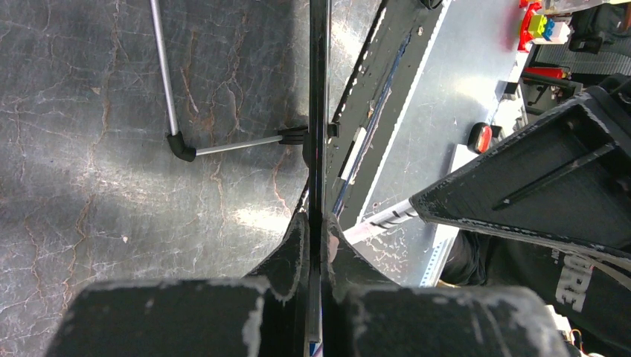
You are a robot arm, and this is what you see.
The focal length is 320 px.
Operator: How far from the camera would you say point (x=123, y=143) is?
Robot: Approximately 21.7 cm
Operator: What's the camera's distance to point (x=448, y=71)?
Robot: Approximately 52.9 cm
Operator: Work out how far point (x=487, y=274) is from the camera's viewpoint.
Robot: Approximately 104.0 cm
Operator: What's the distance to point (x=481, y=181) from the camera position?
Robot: Approximately 14.7 cm
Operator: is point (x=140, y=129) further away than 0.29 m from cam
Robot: Nope
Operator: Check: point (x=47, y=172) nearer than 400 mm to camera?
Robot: Yep
